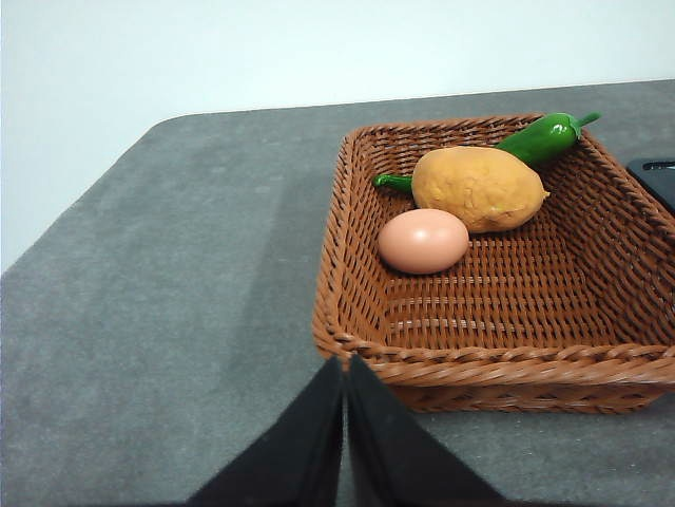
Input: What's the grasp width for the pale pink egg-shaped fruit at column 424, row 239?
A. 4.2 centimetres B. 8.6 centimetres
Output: A
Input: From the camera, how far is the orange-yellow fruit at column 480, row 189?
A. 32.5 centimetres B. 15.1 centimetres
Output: A
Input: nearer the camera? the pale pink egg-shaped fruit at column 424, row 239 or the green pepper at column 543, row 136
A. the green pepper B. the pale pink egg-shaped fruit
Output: B
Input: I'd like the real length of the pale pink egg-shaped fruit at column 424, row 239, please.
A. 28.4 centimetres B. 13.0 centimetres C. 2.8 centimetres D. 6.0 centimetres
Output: D
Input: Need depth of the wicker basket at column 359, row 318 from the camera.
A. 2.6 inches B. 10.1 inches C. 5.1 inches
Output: B
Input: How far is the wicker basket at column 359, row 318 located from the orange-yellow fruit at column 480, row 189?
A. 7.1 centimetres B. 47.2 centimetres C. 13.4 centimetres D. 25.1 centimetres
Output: C
